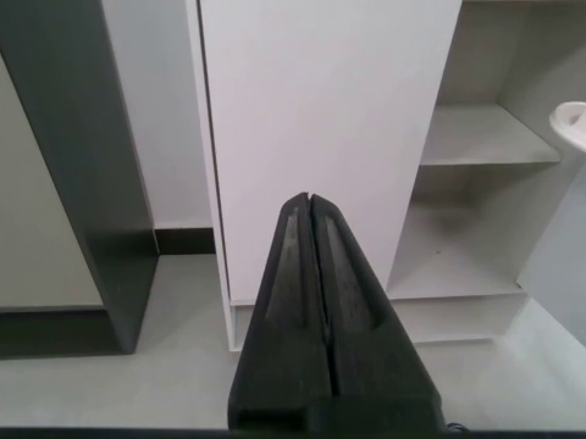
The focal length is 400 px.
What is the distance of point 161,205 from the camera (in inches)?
27.48

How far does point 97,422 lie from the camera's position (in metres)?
0.511

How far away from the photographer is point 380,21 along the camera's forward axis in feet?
1.074

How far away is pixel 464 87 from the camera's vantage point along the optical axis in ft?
2.020

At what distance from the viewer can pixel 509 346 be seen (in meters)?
0.630

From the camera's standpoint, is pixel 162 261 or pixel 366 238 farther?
pixel 162 261

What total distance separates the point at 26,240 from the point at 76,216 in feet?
0.224

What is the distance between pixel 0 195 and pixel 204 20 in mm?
274

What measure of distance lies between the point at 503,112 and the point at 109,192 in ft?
1.869

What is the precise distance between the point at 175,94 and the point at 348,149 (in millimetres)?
316

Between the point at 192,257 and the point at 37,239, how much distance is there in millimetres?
338

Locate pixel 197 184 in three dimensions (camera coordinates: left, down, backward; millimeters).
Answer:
(166, -60, -682)

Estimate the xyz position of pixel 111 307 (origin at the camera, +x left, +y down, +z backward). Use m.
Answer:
(0.239, 0.116, -0.511)

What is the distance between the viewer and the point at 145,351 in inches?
23.08

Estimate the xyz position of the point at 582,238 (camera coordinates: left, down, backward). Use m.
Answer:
(-0.329, 0.022, -0.461)

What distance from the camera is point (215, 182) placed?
41.3cm

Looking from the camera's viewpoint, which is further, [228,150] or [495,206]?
[495,206]

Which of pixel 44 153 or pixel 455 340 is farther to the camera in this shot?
pixel 455 340

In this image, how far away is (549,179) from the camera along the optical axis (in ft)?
1.643

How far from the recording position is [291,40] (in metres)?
0.329

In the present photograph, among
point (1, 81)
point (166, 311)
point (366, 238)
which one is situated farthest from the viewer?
point (166, 311)

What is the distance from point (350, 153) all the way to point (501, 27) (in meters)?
0.345

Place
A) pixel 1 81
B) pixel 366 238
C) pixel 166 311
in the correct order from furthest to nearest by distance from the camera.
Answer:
pixel 166 311, pixel 366 238, pixel 1 81
